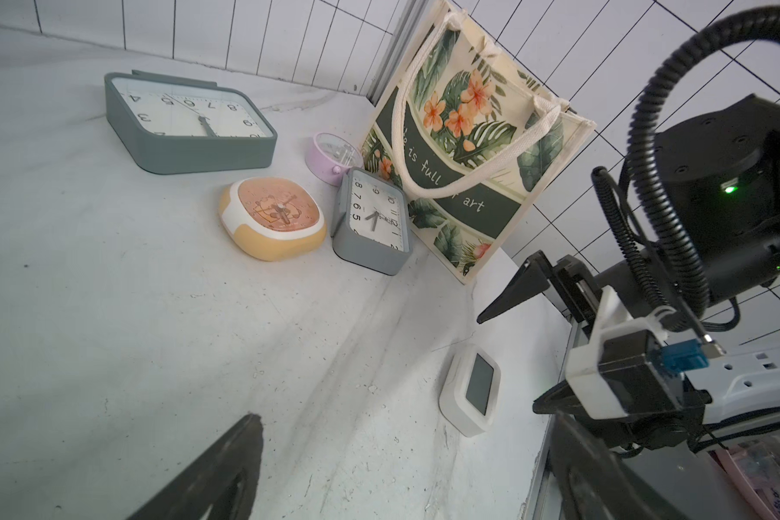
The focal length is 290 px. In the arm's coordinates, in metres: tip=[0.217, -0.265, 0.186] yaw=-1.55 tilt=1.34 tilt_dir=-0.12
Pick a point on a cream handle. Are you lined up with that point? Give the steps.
Cream handle: pixel (440, 192)
Going straight down, the gripper lands at: (267, 515)
Gap right in the image ~ 0.104 m
Gap up in the image ~ 0.321 m
Image right, in the arm's axes = (cos(yaw), sin(yaw)) = (cos(-1.55), sin(-1.55)) = (0.021, -1.000)
Image up, in the arm's axes = (-sin(yaw), cos(yaw)) = (1.000, 0.021)
Move = gap right * image right + gap up * image up = 0.104 * (0.021, -1.000) + 0.321 * (1.000, 0.021) = (0.323, -0.097) m
New position = tip + move = (0.217, -0.265) + (0.323, -0.097) = (0.540, -0.362) m
Distance to move = sqrt(0.323**2 + (-0.097)**2) = 0.337 m
Lined up (within 0.02 m)? 0.337 >= 0.02, so no
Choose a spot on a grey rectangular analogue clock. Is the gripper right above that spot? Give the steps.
Grey rectangular analogue clock: pixel (371, 220)
Going straight down, the gripper lands at: (267, 515)
Gap right in the image ~ 0.032 m
Gap up in the image ~ 0.280 m
Image right, in the arm's axes = (cos(yaw), sin(yaw)) = (cos(-1.55), sin(-1.55)) = (0.021, -1.000)
Image up, in the arm's axes = (-sin(yaw), cos(yaw)) = (1.000, 0.021)
Move = gap right * image right + gap up * image up = 0.032 * (0.021, -1.000) + 0.280 * (1.000, 0.021) = (0.281, -0.026) m
New position = tip + move = (0.217, -0.265) + (0.281, -0.026) = (0.498, -0.291) m
Distance to move = sqrt(0.281**2 + (-0.026)**2) = 0.282 m
Lined up (within 0.02 m)? 0.282 >= 0.02, so no
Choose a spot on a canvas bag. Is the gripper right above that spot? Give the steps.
Canvas bag: pixel (464, 148)
Going straight down, the gripper lands at: (267, 515)
Gap right in the image ~ 0.105 m
Gap up in the image ~ 0.347 m
Image right, in the arm's axes = (cos(yaw), sin(yaw)) = (cos(-1.55), sin(-1.55)) = (0.021, -1.000)
Image up, in the arm's axes = (-sin(yaw), cos(yaw)) = (1.000, 0.021)
Move = gap right * image right + gap up * image up = 0.105 * (0.021, -1.000) + 0.347 * (1.000, 0.021) = (0.349, -0.098) m
New position = tip + move = (0.217, -0.265) + (0.349, -0.098) = (0.566, -0.363) m
Distance to move = sqrt(0.349**2 + (-0.098)**2) = 0.362 m
Lined up (within 0.02 m)? 0.362 >= 0.02, so no
